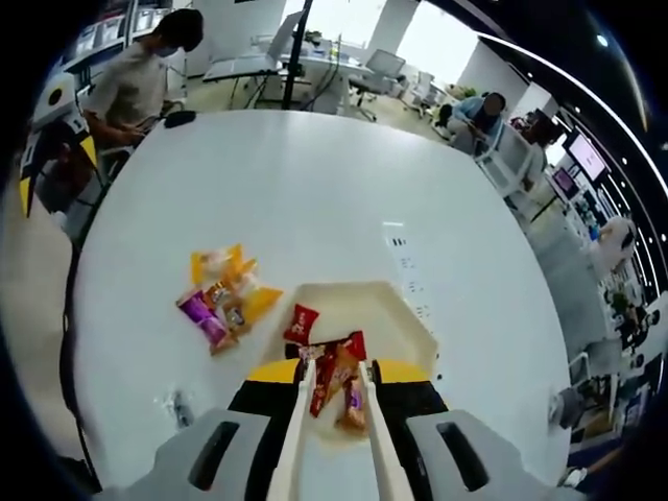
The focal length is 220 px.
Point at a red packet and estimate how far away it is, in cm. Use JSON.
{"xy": [303, 324], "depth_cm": 24.0}
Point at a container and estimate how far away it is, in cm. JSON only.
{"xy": [402, 313], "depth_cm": 27.6}
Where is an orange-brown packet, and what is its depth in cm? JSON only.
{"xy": [340, 378], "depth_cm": 21.5}
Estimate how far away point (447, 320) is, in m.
0.313
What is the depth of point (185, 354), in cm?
19.6
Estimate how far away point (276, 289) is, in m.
0.249
